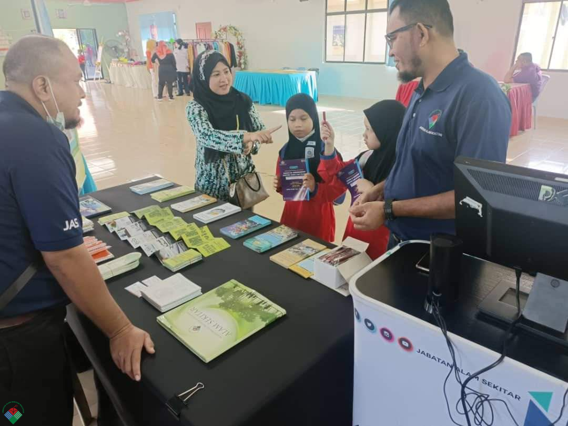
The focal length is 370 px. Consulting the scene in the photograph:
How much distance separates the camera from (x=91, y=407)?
167 centimetres

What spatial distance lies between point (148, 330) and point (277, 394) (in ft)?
1.39

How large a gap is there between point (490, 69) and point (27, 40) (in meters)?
8.80

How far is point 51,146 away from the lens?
2.78ft

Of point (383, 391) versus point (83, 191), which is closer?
point (383, 391)

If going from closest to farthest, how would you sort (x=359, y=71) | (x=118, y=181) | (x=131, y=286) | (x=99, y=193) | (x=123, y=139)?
(x=131, y=286) < (x=99, y=193) < (x=118, y=181) < (x=123, y=139) < (x=359, y=71)

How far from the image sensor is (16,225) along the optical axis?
892 mm

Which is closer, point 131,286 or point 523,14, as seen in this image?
point 131,286

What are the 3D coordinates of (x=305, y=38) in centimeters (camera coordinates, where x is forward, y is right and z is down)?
(1051, 60, -492)

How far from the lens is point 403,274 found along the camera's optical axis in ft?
3.18

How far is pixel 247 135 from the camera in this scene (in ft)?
6.57

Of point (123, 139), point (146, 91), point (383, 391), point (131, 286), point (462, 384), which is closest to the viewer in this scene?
point (462, 384)

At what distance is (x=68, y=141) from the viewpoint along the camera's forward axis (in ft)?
3.06

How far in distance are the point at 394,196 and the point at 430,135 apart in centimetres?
27

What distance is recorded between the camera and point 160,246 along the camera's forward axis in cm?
146

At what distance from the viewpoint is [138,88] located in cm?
1370

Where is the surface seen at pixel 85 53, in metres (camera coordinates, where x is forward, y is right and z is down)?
(16.88, -8.97, -7.20)

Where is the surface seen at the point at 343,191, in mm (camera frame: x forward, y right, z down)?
(2100, 336, -123)

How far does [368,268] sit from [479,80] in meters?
0.69

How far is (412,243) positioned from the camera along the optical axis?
1.13 m

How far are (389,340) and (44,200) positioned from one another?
2.78 feet

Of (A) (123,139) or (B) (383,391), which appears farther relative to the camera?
(A) (123,139)

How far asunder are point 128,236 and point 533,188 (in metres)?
1.43
